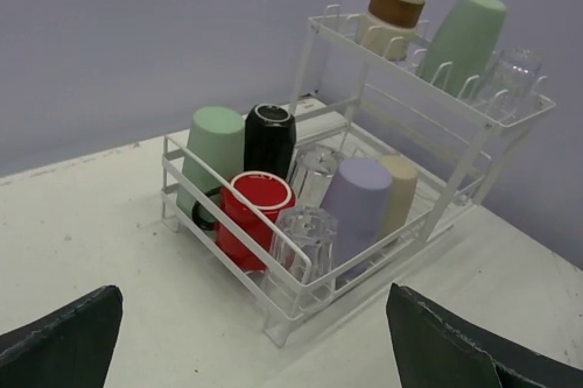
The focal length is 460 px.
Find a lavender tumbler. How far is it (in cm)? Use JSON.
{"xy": [356, 199], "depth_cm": 48.2}
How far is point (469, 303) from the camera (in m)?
0.627
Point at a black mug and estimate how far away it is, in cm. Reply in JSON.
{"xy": [271, 125], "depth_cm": 56.9}
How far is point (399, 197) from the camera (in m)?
0.555
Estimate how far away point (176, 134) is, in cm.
80.3
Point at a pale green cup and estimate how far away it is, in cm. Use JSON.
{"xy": [465, 40], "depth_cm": 52.7}
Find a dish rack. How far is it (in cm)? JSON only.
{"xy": [421, 110], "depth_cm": 90.0}
